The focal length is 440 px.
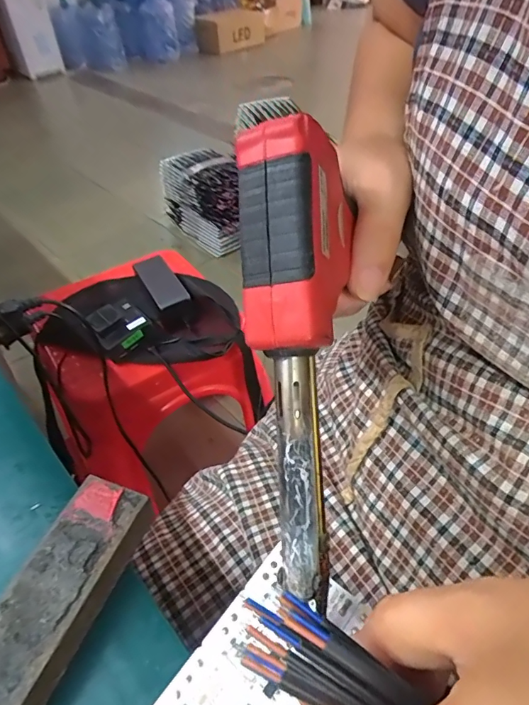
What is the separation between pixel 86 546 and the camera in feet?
0.59

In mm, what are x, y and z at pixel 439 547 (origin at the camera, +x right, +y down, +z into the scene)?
(84, 93, 212)

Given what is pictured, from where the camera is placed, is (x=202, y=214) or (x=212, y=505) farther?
(x=202, y=214)

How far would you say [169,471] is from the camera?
1.02m

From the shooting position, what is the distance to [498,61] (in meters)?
0.15

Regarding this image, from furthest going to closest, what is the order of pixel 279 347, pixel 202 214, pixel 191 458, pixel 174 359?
pixel 202 214 → pixel 191 458 → pixel 174 359 → pixel 279 347

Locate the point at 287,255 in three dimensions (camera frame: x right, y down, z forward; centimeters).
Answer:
(0.8, -3.2, 14.8)

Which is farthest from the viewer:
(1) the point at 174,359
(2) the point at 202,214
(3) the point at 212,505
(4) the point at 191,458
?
(2) the point at 202,214

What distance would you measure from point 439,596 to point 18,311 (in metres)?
0.41

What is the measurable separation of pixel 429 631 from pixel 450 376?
120mm

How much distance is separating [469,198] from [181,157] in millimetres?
1700

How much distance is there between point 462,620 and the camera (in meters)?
0.12

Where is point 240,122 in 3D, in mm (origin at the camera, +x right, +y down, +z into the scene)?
(-82, -768, 1483)

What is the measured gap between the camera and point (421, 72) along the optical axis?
0.18 metres

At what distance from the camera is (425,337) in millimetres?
236

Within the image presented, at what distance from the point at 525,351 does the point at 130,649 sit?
0.628 ft

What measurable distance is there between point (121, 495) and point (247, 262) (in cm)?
11.7

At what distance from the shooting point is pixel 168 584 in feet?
0.87

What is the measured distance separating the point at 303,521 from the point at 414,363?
0.405ft

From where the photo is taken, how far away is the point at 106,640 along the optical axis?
0.17 m

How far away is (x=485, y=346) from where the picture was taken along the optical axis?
18.8 centimetres

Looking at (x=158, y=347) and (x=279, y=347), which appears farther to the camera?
(x=158, y=347)

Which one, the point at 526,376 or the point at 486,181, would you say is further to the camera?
the point at 526,376
